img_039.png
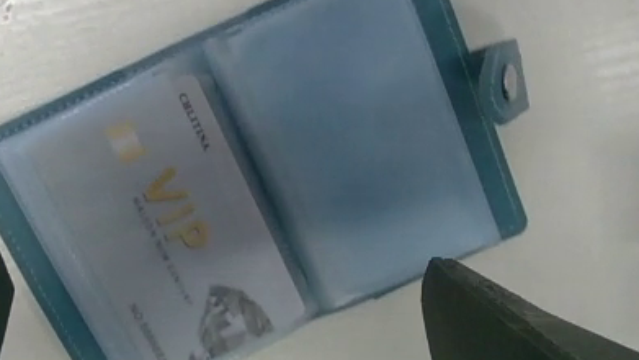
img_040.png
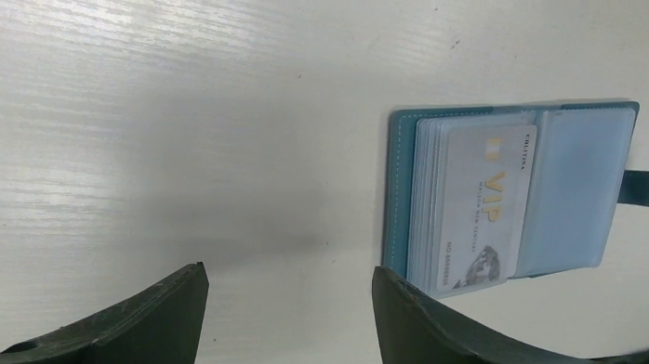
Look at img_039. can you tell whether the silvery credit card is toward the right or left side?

Left.

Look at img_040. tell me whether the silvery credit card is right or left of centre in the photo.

Right.

